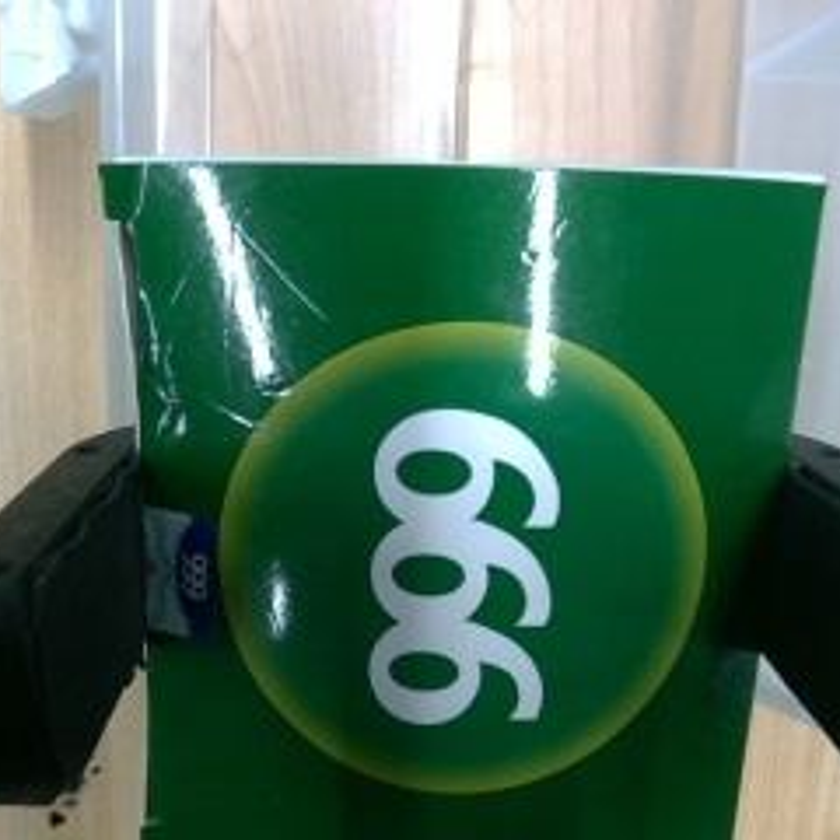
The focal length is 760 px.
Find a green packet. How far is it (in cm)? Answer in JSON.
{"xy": [467, 355], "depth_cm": 7.9}
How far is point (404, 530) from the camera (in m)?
0.082
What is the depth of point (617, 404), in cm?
8.0
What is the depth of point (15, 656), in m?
0.064
